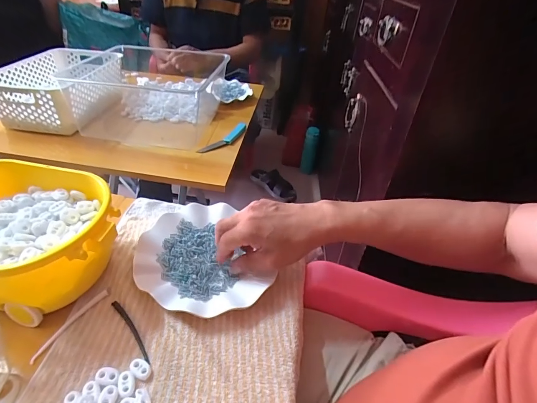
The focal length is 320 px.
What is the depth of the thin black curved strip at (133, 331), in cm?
35.1
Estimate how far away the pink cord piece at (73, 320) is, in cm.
35.5
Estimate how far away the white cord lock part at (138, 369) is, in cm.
31.6
